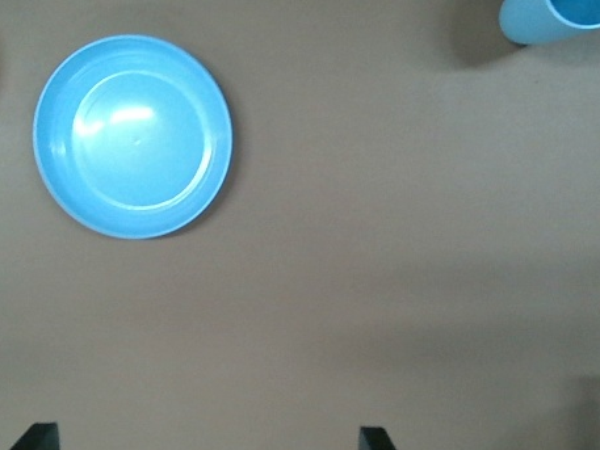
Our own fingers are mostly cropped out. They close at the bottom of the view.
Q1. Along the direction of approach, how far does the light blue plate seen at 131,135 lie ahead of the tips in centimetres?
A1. Around 37.6cm

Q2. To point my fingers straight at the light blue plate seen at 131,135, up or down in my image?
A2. Up

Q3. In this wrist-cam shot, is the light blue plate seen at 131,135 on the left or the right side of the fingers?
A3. Left

